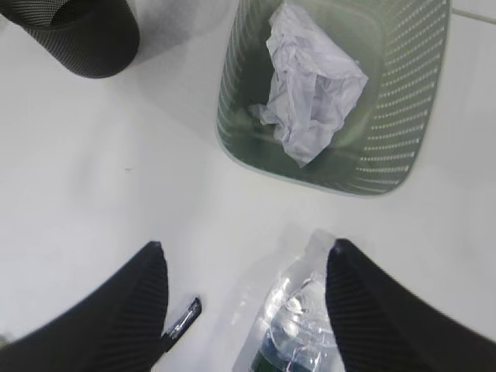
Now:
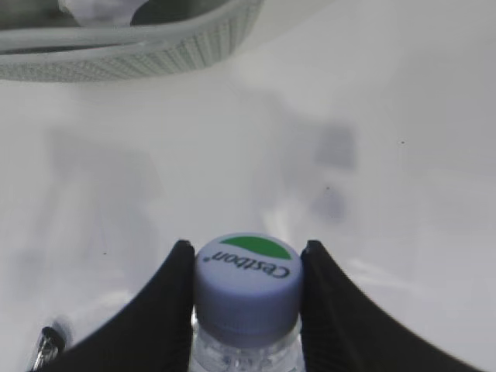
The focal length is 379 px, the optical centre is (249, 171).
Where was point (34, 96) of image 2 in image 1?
[230, 169]
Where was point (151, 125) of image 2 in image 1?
[286, 205]
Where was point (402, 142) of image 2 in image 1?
[417, 261]
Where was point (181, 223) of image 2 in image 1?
[285, 265]
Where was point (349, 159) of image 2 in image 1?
[386, 260]
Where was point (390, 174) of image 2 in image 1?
[406, 276]
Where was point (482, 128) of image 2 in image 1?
[460, 268]
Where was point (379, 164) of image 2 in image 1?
[401, 269]
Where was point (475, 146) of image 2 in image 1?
[454, 276]
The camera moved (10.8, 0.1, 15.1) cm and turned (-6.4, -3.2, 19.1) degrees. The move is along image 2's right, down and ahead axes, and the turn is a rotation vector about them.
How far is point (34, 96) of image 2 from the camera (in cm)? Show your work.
In image 1: (230, 169)
Lens distortion: small
Without the rotation = (230, 169) rotated by (6.4, 3.2, -19.1) degrees = (244, 130)
Shift in x = 244 - 34 = 210 px
Pixels from centre = 244 - 249 = -5 px
Depth = (focal length * move right - pixels from centre * move ahead) / shift = (379 * 10.8 - (-5) * 15.1) / 210 = (4093.2 - (-75.5)) / 210 = 4168.7 / 210 = 19.9 cm
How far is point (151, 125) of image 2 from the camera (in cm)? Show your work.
In image 1: (286, 205)
Lens distortion: small
Without the rotation = (286, 205) rotated by (6.4, 3.2, -19.1) degrees = (309, 146)
Shift in x = 309 - 151 = 158 px
Pixels from centre = 309 - 249 = 60 px
Depth = (focal length * move right - pixels from centre * move ahead) / shift = (379 * 10.8 - 60 * 15.1) / 158 = (4093.2 - 906) / 158 = 3187.2 / 158 = 20.2 cm
